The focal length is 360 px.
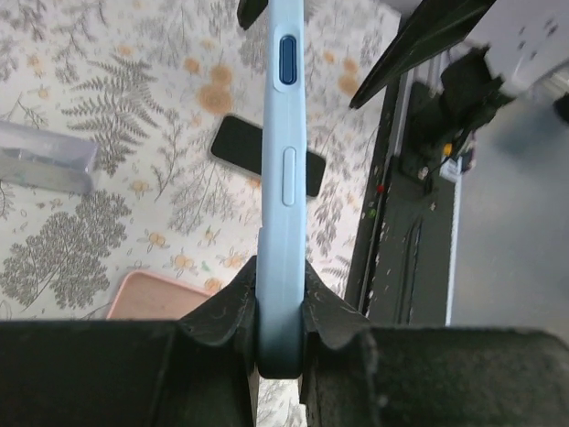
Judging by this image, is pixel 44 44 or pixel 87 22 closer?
pixel 44 44

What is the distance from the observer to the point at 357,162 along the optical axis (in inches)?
20.15

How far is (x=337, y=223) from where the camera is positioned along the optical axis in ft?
1.525

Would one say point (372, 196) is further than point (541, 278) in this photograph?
No

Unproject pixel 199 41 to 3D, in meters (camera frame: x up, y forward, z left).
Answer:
(0.231, 0.479, 0.114)

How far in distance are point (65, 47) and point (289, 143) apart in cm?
42.7

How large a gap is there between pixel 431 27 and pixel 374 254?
34.6 centimetres

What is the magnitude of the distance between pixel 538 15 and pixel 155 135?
0.455m

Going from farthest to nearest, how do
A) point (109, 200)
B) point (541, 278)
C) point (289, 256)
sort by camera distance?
point (541, 278) > point (109, 200) > point (289, 256)

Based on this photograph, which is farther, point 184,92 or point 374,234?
point 374,234

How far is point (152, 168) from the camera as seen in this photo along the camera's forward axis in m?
0.397

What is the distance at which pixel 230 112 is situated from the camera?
18.12 inches

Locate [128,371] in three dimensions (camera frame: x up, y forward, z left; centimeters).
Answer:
(-1.4, 3.2, 1.4)

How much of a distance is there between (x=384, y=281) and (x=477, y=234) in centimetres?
20.1

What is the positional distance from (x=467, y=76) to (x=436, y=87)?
0.619 feet

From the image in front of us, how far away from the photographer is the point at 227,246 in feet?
1.311

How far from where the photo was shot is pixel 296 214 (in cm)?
10.4

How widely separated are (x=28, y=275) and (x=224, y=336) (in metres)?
0.340

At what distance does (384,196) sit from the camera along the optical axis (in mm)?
515

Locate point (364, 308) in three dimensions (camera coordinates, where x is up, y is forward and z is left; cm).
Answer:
(-11.8, 44.3, -10.0)

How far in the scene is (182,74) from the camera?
45.2 centimetres

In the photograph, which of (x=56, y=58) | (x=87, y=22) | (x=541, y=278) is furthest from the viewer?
(x=541, y=278)

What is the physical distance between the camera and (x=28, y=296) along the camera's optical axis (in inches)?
12.41
